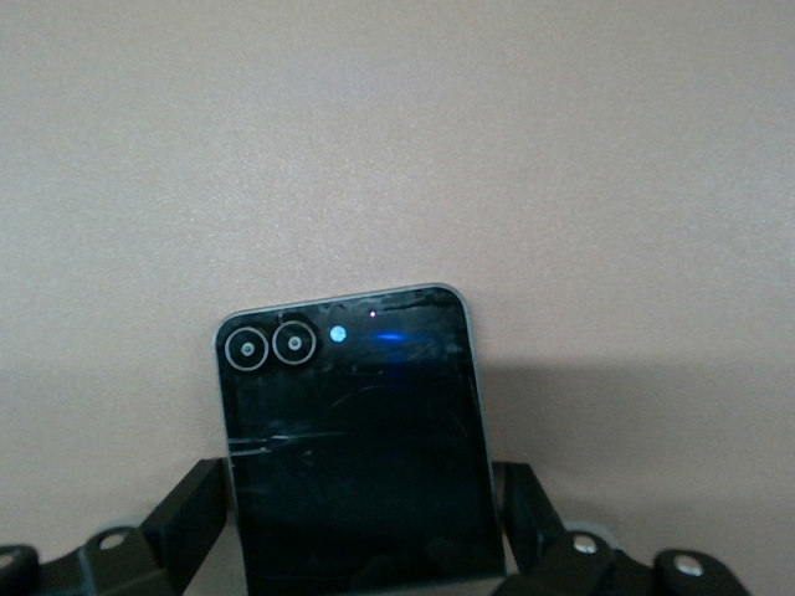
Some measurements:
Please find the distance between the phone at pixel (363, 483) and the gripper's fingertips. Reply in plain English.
The separation between the fingertips and the phone at pixel (363, 483) measures 3.4 cm.
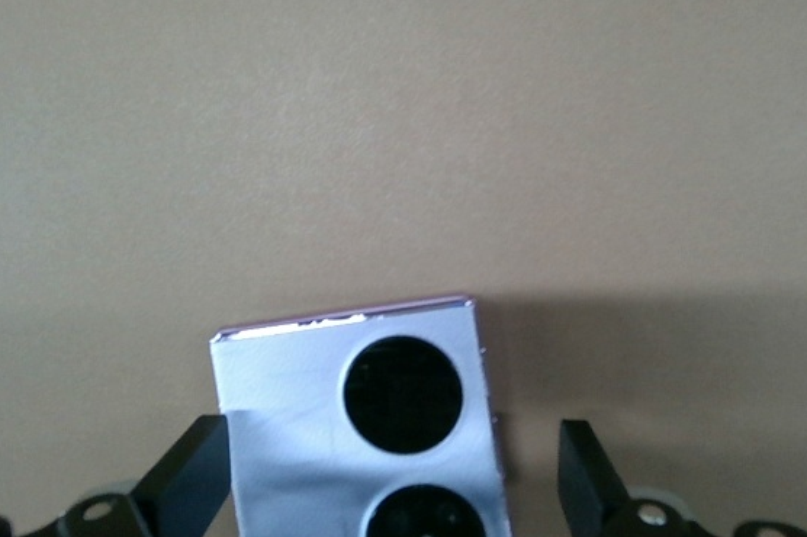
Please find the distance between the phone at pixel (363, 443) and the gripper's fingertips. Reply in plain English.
The separation between the fingertips and the phone at pixel (363, 443) measures 1.9 cm.
